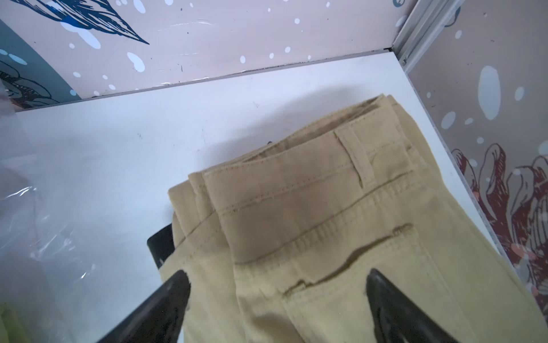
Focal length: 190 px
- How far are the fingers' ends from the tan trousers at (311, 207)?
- Around 7.1 centimeters, I'd say.
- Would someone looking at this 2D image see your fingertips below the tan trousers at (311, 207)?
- Yes.
